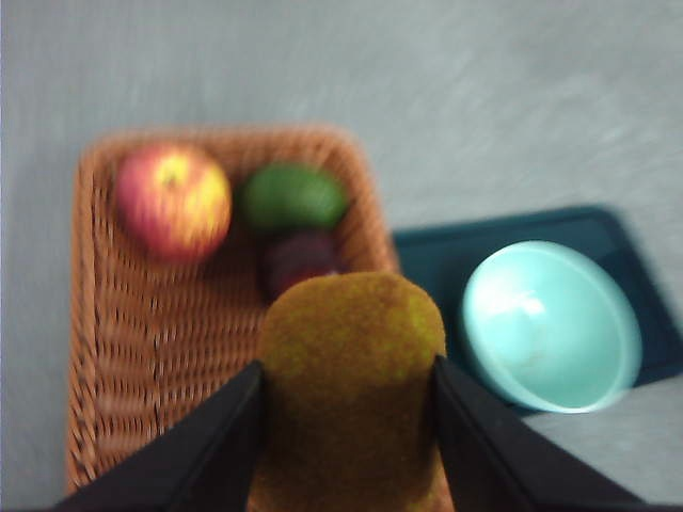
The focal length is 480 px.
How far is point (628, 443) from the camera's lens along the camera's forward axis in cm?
37.4

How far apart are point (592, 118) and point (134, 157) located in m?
0.47

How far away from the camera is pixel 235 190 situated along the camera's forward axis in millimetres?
361

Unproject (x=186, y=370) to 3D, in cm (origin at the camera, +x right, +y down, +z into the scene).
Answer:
(-10.9, 7.6, 32.5)

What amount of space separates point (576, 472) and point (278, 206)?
0.931 ft

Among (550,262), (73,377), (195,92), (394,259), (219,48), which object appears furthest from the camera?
(219,48)

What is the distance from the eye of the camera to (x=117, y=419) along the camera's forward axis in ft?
0.91

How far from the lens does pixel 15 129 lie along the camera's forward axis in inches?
15.50

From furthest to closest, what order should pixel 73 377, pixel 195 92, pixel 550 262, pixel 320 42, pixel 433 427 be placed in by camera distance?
pixel 320 42
pixel 195 92
pixel 550 262
pixel 73 377
pixel 433 427

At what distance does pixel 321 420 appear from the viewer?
0.358 ft

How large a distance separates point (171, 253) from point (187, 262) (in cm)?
1.8

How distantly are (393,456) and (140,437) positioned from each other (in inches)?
9.29

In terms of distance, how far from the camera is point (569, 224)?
456 millimetres

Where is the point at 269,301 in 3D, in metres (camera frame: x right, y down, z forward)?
(-0.056, 0.031, 0.337)

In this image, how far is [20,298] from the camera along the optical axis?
0.34 m

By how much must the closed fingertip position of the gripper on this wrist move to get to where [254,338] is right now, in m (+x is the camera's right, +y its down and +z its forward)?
(-0.068, 0.028, 0.220)

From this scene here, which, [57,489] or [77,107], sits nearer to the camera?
[57,489]

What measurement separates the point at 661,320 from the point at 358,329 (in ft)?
1.36

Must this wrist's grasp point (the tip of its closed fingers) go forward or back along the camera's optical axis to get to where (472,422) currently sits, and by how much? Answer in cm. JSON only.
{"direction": "back", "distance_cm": 3.4}

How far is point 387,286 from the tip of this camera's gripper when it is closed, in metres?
0.02

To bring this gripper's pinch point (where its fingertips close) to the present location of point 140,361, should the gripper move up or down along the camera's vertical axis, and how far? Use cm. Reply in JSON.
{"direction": "down", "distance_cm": 3.7}

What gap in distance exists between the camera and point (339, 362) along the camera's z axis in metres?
0.11

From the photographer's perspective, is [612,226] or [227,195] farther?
[612,226]

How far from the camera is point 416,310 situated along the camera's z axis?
123 mm

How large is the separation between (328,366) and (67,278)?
31.0 centimetres

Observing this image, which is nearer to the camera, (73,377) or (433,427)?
(433,427)

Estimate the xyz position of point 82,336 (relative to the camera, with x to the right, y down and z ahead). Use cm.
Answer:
(-15.2, 4.5, 27.7)
